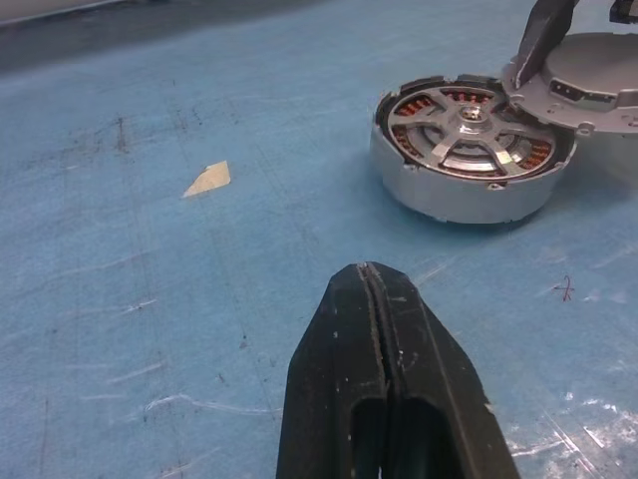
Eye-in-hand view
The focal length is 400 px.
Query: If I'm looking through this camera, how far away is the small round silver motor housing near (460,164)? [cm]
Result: 17.4 cm
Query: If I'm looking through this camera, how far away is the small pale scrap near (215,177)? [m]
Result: 0.235 m
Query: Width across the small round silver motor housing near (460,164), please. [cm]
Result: 9.3 cm
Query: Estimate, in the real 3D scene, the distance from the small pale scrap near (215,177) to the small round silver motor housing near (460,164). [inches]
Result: 5.4 in
